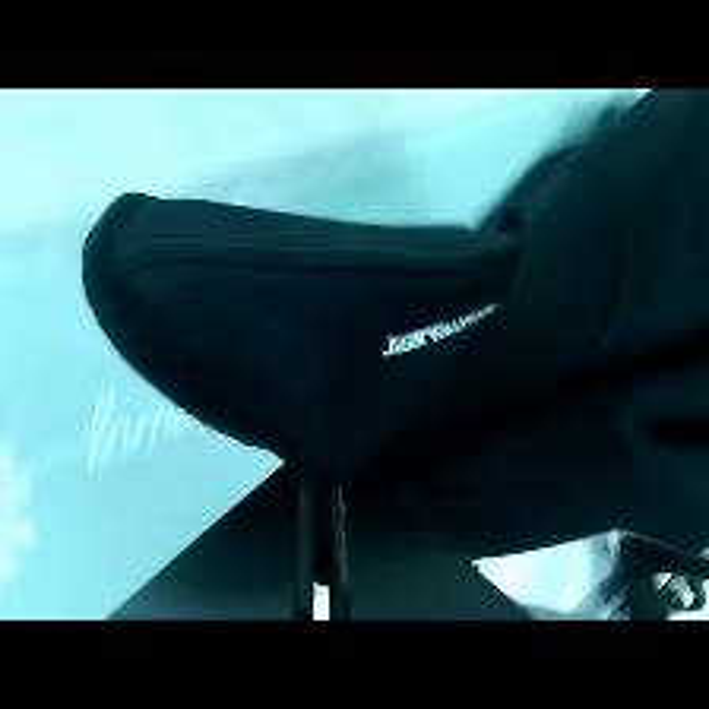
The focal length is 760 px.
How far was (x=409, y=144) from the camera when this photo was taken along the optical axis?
0.566 m

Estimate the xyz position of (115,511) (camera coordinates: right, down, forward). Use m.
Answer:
(-0.119, 0.080, 0.420)

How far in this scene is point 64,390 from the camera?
418mm

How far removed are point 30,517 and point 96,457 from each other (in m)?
0.047

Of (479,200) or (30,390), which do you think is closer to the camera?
(30,390)

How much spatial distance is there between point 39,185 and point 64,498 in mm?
175

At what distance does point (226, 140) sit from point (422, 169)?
0.157m

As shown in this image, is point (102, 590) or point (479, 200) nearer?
point (102, 590)

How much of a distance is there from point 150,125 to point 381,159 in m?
0.170

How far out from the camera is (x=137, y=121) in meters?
0.461

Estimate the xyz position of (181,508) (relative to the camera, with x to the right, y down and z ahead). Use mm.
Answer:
(-86, 82, 441)

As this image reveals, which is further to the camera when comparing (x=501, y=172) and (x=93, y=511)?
(x=501, y=172)

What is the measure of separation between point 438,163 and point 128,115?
237mm

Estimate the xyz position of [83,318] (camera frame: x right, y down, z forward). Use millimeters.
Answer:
(-139, -28, 429)

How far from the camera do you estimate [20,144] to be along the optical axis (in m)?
0.421

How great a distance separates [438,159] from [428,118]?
0.032 m

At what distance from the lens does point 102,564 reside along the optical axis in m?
0.410

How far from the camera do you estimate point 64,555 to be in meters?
0.400

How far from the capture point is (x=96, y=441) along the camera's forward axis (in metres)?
0.422

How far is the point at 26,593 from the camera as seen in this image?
0.387 m

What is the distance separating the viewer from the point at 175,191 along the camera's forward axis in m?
0.466
